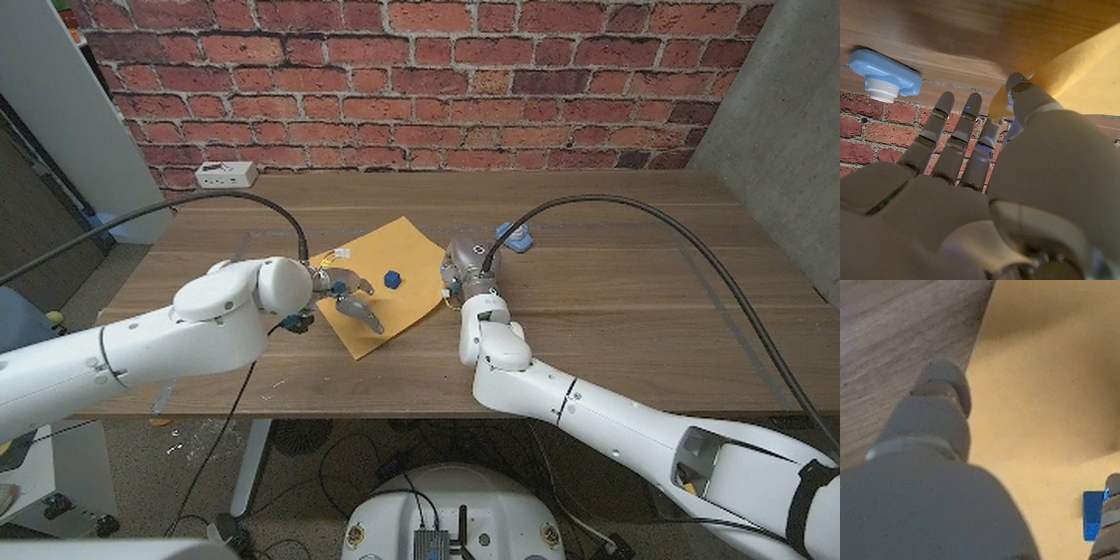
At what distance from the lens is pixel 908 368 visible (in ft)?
0.768

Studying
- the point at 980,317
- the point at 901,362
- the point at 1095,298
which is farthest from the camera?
the point at 901,362

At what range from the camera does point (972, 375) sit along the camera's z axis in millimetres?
226

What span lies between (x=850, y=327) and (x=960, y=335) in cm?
5.5

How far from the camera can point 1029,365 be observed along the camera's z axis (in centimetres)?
21.1

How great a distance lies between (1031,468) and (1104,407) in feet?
0.254

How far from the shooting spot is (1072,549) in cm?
33.9

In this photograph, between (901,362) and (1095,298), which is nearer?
(1095,298)

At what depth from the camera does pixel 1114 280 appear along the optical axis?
0.167 m

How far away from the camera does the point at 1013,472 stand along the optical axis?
0.277 metres

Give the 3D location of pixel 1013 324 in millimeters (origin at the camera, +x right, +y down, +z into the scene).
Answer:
(19, -46, 197)

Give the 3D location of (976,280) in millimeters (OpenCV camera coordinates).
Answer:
(1, -61, 188)

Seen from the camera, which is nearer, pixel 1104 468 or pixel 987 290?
pixel 987 290

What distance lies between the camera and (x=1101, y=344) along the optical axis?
0.623ft

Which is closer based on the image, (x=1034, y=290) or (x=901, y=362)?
(x=1034, y=290)

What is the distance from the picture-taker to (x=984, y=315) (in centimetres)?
19.9

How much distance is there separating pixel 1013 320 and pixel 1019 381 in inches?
1.42

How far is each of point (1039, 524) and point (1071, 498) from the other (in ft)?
0.159

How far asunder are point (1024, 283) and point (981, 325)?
1.29 inches

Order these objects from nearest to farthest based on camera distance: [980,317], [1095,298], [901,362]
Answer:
[1095,298] < [980,317] < [901,362]

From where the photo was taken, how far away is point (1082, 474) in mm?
263

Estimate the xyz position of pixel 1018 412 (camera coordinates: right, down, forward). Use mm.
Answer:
(25, -5, 236)
